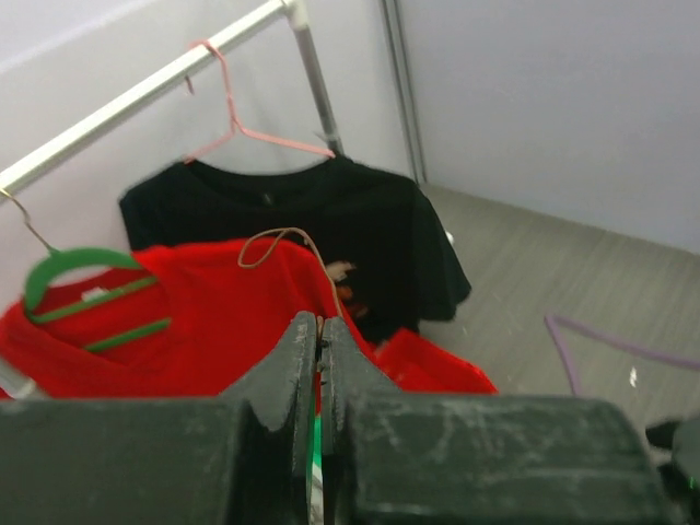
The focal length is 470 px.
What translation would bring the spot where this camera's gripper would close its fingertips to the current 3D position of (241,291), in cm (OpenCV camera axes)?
(-10.1, 1.1, 33.2)

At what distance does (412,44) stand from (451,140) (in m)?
0.213

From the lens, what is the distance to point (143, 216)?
2.068 ft

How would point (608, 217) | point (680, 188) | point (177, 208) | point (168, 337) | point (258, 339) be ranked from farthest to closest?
point (608, 217) > point (680, 188) > point (177, 208) > point (258, 339) > point (168, 337)

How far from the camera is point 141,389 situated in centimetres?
53.6

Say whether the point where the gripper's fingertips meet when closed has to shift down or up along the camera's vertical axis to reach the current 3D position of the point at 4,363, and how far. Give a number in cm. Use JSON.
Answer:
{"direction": "down", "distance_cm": 7.3}

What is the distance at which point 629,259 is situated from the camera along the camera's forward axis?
2.756 feet

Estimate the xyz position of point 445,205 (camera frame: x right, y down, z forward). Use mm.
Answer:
(211, -128, 1066)

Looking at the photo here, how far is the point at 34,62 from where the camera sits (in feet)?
1.714

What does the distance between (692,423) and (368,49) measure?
79.7cm

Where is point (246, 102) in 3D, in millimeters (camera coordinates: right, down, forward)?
(-166, -257, 750)

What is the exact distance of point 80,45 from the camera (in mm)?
552

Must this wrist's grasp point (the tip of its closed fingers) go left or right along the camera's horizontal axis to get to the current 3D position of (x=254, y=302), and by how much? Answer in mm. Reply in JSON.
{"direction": "left", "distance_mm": 91}

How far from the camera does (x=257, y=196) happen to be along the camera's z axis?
601 mm

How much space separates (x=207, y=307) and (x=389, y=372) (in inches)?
14.00

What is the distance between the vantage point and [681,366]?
0.684 metres

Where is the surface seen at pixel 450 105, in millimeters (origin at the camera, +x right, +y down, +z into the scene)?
(202, -320, 976)

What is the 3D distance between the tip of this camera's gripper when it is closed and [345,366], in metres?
0.052

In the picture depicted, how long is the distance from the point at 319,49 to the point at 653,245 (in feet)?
2.215

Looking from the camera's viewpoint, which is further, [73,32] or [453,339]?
[453,339]

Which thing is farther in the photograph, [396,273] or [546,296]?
[546,296]

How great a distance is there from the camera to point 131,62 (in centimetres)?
60.2

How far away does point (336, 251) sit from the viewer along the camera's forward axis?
641mm

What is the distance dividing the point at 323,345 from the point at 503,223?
0.929 metres

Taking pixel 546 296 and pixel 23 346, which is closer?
pixel 23 346

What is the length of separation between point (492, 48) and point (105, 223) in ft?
2.304

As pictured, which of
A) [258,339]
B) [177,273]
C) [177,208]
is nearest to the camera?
[177,273]
